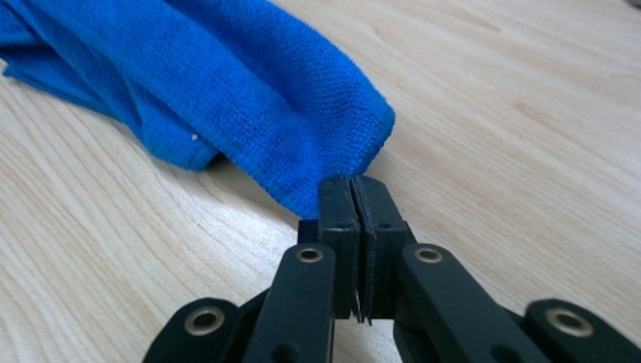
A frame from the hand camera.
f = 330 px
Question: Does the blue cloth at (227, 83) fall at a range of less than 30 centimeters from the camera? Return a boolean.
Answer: true

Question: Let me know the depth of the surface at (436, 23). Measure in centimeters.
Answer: approximately 20.2 centimeters

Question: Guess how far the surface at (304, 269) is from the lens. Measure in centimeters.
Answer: approximately 6.5 centimeters

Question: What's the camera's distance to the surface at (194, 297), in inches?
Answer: approximately 4.5 inches

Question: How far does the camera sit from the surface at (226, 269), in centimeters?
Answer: approximately 12.1 centimeters

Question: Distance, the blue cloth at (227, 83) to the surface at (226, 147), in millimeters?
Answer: approximately 32 millimeters

